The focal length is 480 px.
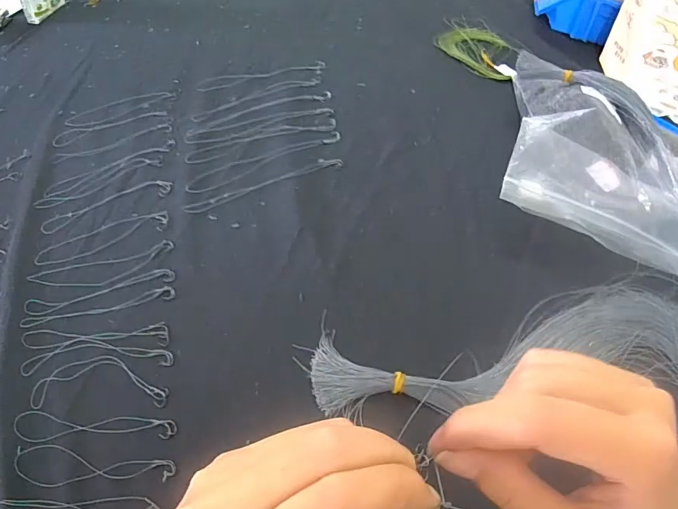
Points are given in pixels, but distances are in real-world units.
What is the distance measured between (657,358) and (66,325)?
440 mm

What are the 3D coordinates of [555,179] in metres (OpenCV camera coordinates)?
(0.162, -0.063, 0.335)

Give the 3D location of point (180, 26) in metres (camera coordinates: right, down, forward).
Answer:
(-0.199, -0.291, 0.523)

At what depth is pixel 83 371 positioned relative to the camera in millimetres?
289

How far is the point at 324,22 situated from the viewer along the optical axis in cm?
50.7

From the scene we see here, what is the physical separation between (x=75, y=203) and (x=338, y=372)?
0.276m

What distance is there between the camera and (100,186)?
378 millimetres

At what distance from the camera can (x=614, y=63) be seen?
0.442 metres

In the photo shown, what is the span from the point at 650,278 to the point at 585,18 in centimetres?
34.9

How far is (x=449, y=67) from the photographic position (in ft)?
1.515

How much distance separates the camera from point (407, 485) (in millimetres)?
113

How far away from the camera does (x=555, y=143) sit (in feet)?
1.120

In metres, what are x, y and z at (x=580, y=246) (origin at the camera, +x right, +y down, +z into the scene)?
(0.190, -0.013, 0.344)

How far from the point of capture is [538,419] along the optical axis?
0.393 ft

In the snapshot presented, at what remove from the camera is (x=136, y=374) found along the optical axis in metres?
0.289
